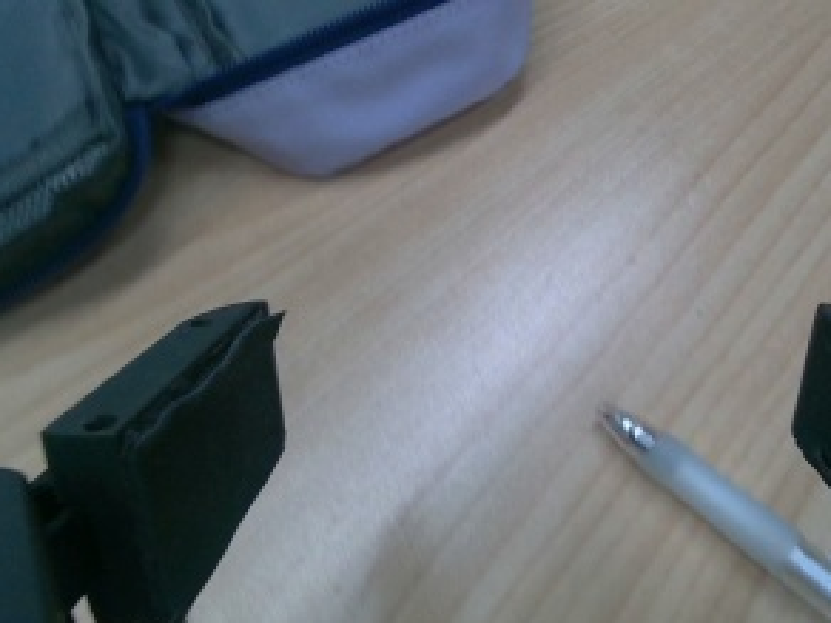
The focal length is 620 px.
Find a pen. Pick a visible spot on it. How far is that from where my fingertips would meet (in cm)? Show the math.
Where the fingertips would meet: at (553, 382), depth ≈ 11.4 cm
Pen: at (769, 541), depth ≈ 14.3 cm
Ahead = object depth − fingertip depth = 14.3 − 11.4 = 2.9 cm
Right of the fingertips ≈ 5.3 cm
Down from the fingertips ≈ 3.9 cm
Total distance = √(ahead² + right² + down²) = √(2.9² + 5.3² + 3.9²) = 7.2 cm
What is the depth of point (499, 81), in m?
0.198
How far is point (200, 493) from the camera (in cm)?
7.6
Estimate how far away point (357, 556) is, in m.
0.148
